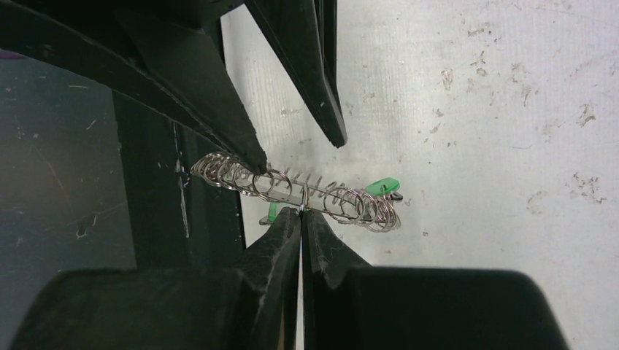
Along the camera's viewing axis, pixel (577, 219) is 30.7cm out.
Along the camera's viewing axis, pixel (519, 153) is 30.9cm out.
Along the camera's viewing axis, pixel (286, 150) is 33.9cm out.
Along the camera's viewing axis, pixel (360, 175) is 33.1cm out.
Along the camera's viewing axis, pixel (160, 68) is 10.7cm out.
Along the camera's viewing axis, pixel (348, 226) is 33.8cm out.
